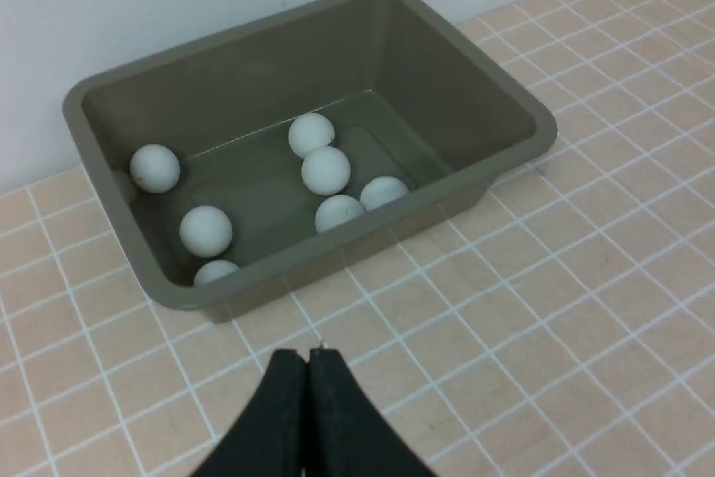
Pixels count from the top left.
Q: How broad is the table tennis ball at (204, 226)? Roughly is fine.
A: Something like 4 centimeters.
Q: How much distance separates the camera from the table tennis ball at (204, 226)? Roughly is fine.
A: Its depth is about 45 centimeters.
